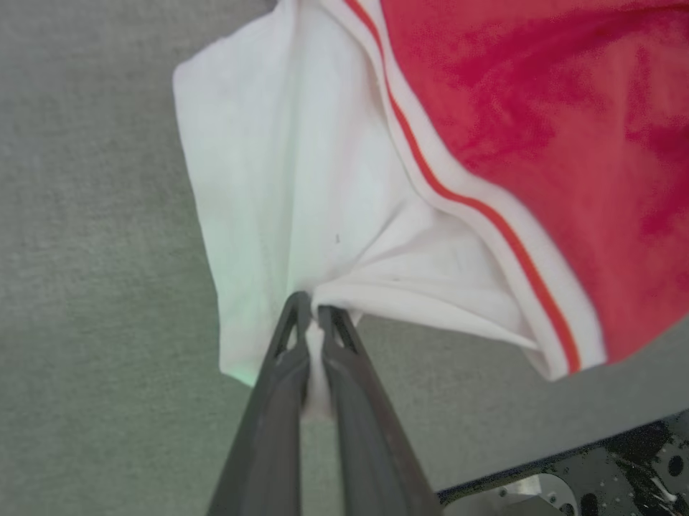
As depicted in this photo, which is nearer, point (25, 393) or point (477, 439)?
point (25, 393)

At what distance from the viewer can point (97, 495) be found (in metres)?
0.12

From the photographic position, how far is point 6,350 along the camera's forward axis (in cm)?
10.9

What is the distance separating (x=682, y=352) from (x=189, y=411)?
0.21 metres

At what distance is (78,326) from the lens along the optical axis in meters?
0.11

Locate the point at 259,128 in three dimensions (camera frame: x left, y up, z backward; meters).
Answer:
(0.030, 0.046, -0.121)

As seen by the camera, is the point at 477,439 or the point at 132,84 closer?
the point at 132,84

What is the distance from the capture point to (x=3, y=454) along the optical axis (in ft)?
0.36

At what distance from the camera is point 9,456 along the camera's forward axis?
0.11 meters

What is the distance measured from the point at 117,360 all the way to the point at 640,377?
21.7 cm

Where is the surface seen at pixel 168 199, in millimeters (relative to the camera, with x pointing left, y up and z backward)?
(62, 20, -118)

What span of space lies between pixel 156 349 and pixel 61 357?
0.03m

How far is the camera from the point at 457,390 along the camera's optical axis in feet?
0.48

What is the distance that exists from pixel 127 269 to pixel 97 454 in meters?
0.07

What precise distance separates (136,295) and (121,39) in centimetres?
9.3

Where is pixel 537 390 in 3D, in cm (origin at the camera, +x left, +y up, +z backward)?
(-8.0, -5.6, -15.4)

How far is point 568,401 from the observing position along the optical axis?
0.16m

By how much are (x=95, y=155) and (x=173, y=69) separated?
0.04m

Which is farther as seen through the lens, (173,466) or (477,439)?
(477,439)

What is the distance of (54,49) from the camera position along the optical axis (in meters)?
0.11

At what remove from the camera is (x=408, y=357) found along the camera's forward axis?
0.14 metres
